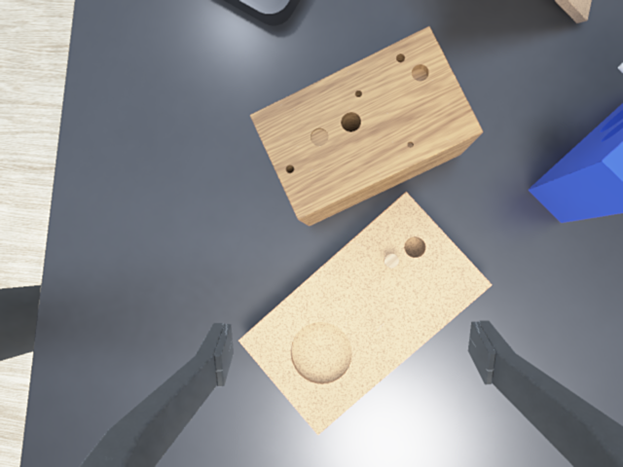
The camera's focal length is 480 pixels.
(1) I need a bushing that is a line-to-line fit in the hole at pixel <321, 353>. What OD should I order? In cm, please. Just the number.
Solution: 5.2
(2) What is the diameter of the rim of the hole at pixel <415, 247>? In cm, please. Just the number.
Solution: 1.8
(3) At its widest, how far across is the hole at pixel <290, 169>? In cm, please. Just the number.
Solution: 0.7
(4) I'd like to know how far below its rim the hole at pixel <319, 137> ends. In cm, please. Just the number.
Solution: 0.3
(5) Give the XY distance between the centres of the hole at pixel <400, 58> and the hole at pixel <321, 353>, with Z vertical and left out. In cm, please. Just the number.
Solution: 24.1
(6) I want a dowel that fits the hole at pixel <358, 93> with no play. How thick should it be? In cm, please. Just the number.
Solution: 0.6
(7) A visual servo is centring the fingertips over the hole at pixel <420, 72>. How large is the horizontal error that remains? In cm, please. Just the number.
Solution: 17.3
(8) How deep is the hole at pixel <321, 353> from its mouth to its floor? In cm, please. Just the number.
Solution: 0.8
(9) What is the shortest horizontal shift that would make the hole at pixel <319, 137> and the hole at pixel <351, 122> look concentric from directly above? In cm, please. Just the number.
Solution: 2.6
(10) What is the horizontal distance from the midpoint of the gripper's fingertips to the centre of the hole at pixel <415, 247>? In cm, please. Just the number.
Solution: 6.1
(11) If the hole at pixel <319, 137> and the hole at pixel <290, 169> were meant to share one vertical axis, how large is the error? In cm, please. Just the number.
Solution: 3.3
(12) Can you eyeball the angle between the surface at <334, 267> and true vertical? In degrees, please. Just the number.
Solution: 90
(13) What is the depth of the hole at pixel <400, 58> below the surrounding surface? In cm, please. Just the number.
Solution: 1.2
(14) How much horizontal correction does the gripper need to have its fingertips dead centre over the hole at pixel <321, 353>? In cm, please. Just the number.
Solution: 6.2
